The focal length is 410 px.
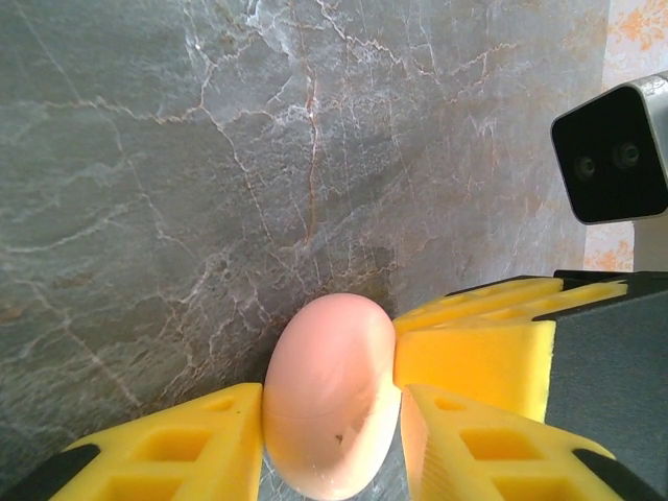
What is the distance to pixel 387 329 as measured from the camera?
10.9cm

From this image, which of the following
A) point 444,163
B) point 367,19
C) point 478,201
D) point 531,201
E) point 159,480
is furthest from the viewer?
point 531,201

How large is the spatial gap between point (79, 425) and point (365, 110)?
0.105m

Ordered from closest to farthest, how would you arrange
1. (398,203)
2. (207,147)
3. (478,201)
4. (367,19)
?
1. (207,147)
2. (367,19)
3. (398,203)
4. (478,201)

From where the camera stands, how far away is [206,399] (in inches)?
3.22

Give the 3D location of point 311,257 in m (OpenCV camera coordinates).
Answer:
(-0.005, 0.002, 0.112)

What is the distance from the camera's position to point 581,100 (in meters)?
0.378

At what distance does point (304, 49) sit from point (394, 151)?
0.049 metres

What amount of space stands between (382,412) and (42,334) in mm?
74

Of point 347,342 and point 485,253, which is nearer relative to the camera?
point 347,342

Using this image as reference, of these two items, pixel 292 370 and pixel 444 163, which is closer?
pixel 292 370

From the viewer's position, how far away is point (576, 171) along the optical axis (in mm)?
153

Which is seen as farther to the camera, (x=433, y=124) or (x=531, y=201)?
(x=531, y=201)

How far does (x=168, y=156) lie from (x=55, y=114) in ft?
0.063

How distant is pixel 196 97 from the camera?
81 mm

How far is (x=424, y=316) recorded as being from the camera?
0.126m

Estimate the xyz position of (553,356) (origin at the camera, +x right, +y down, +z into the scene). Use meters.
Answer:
(0.051, 0.024, 0.093)

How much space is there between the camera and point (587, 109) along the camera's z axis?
0.141 meters

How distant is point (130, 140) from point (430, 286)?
0.130m

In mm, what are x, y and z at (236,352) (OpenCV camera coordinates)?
(-21, 23, 95)

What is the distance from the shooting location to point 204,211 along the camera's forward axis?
0.085 meters

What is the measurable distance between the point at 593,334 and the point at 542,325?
0.013 meters

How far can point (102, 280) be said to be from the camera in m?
0.071
